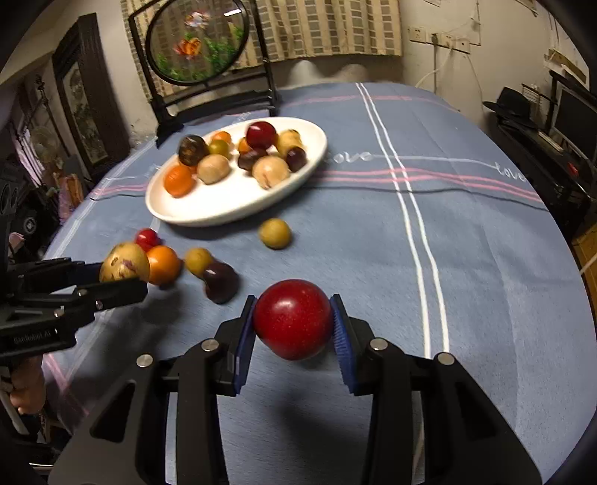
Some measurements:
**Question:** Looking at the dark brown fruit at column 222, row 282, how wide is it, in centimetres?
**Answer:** 3.0 centimetres.

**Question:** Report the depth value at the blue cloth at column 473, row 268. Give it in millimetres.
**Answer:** 145 millimetres.

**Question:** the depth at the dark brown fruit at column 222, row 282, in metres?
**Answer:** 0.164 metres.

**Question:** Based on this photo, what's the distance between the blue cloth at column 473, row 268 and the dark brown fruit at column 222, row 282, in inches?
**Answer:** 7.9 inches.

